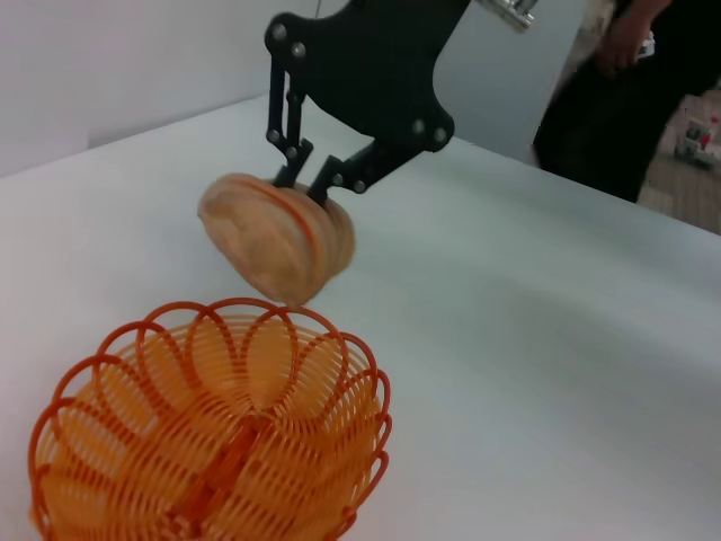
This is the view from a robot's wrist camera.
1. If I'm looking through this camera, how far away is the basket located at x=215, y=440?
~31.4 cm
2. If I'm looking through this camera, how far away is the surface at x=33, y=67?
~47.9 cm
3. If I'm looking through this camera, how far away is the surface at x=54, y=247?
~43.9 cm
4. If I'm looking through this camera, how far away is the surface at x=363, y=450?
~29.8 cm
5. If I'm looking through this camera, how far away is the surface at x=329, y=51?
~23.9 cm
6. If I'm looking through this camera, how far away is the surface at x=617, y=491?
~36.7 cm
